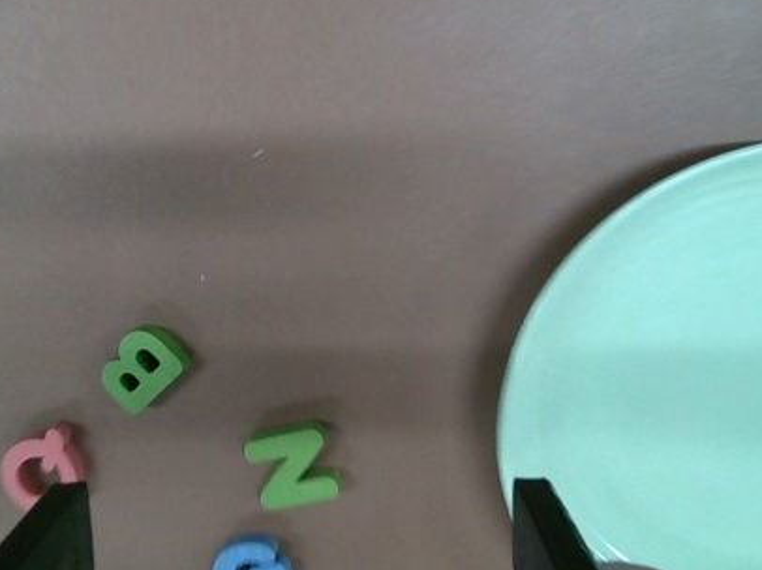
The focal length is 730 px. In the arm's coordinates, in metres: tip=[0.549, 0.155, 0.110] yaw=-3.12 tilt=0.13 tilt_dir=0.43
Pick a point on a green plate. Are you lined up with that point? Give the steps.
Green plate: at (727, 377)
Spot straight below the gripper: (354, 338)
Error right in the picture: about 0.135 m
Error up in the picture: about -0.012 m
Picture right, in the arm's axes = (cos(yaw), sin(yaw)) = (cos(-3.12), sin(-3.12)) = (-1.000, -0.022)
Picture up, in the arm's axes = (-sin(yaw), cos(yaw)) = (0.022, -1.000)
Move = error right * picture right + error up * picture up = 0.135 * (-1.000, -0.022) + (-0.012) * (0.022, -1.000) = (-0.135, 0.009) m
Target = tip + move = (0.549, 0.155) + (-0.135, 0.009) = (0.414, 0.164) m
Distance to move = sqrt((-0.135)^2 + 0.009^2) = 0.135 m
Lined up (within 0.02 m)? 0.135 >= 0.02, so no
